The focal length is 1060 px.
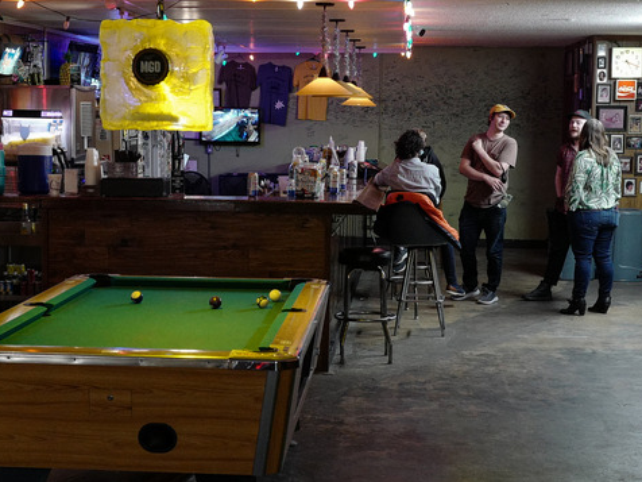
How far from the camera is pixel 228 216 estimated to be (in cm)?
667

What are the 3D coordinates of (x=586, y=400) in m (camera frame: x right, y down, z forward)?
(1.58, 0.95, 6.43)

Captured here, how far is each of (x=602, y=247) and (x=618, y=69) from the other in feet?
10.7

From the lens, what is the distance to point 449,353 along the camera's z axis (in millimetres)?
7721

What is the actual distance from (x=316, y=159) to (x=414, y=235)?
9.16 ft

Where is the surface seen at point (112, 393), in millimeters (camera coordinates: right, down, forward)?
(-686, 502, 3476)

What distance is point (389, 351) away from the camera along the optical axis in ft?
24.2

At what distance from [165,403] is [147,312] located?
1056 mm

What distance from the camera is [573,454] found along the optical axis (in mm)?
5353

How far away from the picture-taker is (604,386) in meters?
6.76

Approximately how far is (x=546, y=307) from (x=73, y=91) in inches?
186

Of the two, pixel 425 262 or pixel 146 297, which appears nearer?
pixel 146 297

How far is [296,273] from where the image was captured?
264 inches

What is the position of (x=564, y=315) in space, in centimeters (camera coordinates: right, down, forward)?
(212, 65, 940)

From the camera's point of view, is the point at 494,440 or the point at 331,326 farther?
the point at 331,326

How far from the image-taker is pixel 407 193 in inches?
308

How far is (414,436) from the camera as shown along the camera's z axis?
5.62m

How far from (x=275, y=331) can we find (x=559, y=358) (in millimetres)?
4140

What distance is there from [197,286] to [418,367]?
252 centimetres

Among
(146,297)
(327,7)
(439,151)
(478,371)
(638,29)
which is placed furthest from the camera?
(439,151)

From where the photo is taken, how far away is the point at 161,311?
4512mm

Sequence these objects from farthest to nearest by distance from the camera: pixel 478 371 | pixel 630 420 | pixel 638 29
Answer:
pixel 638 29 > pixel 478 371 > pixel 630 420
